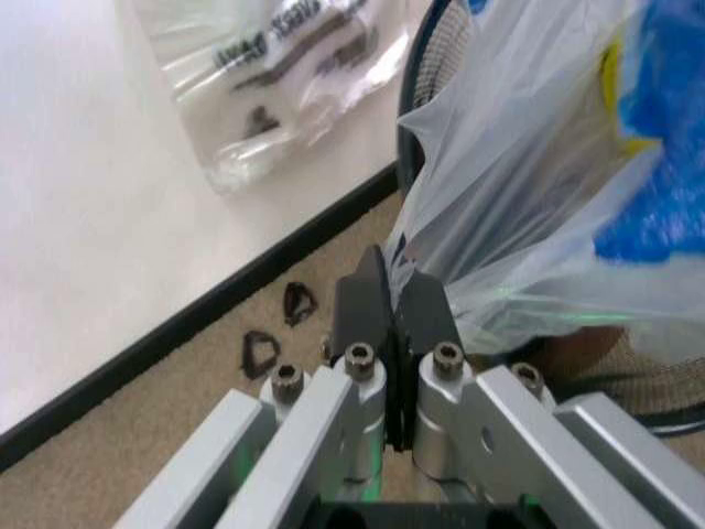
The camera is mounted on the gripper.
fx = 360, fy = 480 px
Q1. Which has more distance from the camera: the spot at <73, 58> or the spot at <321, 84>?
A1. The spot at <321, 84>

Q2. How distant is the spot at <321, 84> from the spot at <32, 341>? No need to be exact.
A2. 451 mm

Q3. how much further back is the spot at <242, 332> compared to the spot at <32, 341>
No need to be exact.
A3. 134 mm

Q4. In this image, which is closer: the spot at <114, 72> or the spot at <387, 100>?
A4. The spot at <114, 72>

